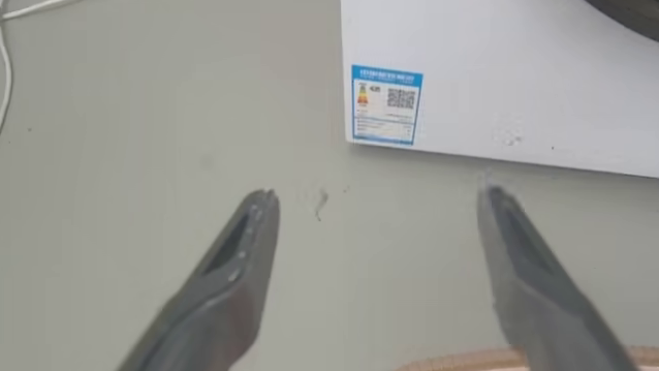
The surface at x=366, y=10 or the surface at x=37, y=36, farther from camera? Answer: The surface at x=37, y=36
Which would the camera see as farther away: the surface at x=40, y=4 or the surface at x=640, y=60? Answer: The surface at x=40, y=4
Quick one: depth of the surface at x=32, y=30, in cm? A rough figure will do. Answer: 81 cm
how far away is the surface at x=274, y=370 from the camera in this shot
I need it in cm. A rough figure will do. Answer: 48 cm
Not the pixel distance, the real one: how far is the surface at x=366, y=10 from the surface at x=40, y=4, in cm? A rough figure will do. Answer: 66 cm
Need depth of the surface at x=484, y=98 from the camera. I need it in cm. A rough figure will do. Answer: 48 cm
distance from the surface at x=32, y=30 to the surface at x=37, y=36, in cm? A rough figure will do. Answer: 2 cm
